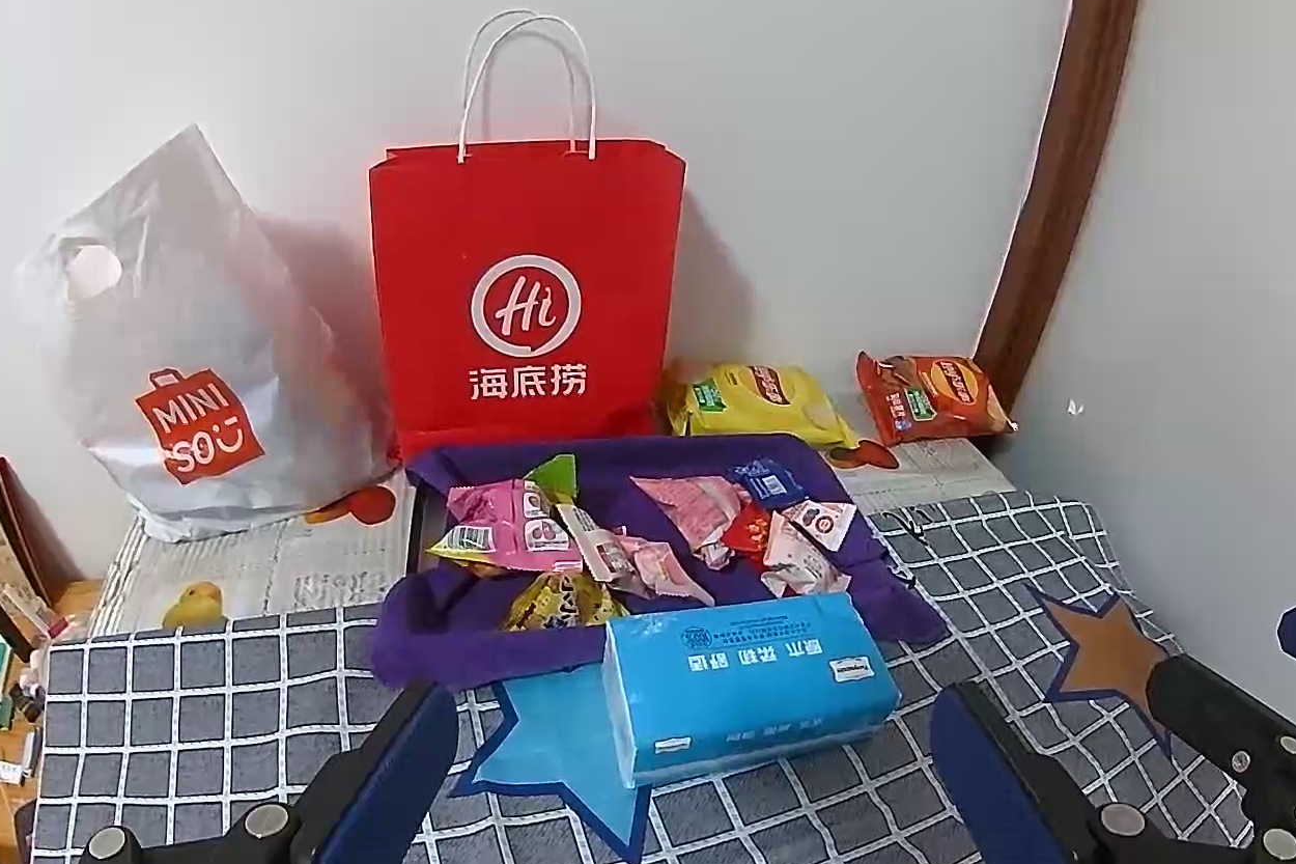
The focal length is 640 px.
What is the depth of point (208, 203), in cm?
28.5
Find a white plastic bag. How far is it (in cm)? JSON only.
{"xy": [200, 384], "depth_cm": 34.6}
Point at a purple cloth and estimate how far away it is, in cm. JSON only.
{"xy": [437, 626], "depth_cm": 38.8}
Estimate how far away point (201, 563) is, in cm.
40.5
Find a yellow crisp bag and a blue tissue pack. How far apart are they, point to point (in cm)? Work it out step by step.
Yellow crisp bag: pixel (736, 397), depth ~ 60.1 cm
Blue tissue pack: pixel (719, 688), depth ~ 33.1 cm
Gap across the image ~ 20.4 cm
Depth gap = 60.1 - 33.1 = 27.0 cm
Straight-line distance = sqrt(gap across the image**2 + depth gap**2) = sqrt(20.4**2 + 27.0**2) = 33.8 cm
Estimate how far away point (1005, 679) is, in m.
0.424
